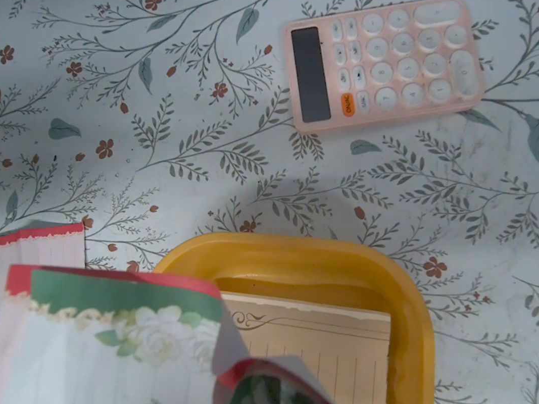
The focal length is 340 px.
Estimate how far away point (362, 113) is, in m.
0.253
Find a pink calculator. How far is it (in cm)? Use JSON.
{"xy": [387, 63], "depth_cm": 25.7}
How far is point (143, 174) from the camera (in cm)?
28.3
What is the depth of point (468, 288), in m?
0.241
